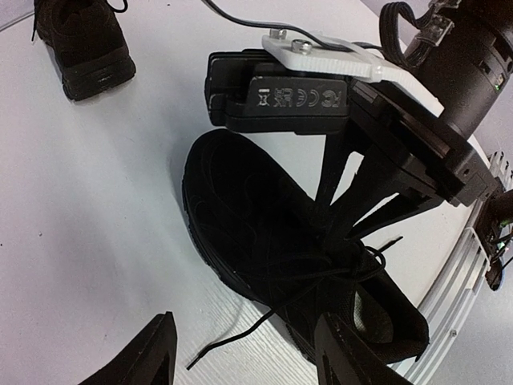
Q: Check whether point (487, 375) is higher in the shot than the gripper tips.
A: No
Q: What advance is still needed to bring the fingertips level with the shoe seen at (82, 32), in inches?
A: 7.1 inches
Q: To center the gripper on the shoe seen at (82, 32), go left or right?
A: Left
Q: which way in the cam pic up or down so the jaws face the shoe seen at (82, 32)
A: Up
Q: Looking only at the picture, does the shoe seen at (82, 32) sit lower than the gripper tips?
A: No
